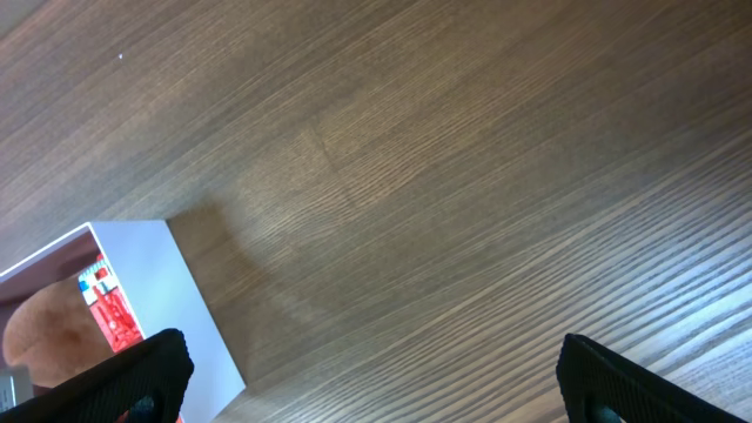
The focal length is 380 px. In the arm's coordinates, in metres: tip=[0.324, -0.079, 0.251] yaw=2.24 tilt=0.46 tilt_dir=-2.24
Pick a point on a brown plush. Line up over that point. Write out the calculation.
Brown plush: pixel (55, 344)
Spot straight below the gripper: (405, 253)
Error right in the image ≈ -0.294 m
Error up in the image ≈ -0.076 m
Image right, in the arm's axes = (cos(yaw), sin(yaw)) = (cos(2.24), sin(2.24)) = (-0.620, 0.784)
Image up, in the arm's axes = (-sin(yaw), cos(yaw)) = (-0.784, -0.620)
Move = error right × image right + error up × image up = -0.294 × (-0.620, 0.784) + (-0.076) × (-0.784, -0.620) = (0.242, -0.183) m
New position = tip + move = (0.324, -0.079) + (0.242, -0.183) = (0.566, -0.262) m
Distance to move = √(0.242² + (-0.183)²) = 0.303 m
Already lined up (within 0.02 m)? 0.303 ≥ 0.02, so no
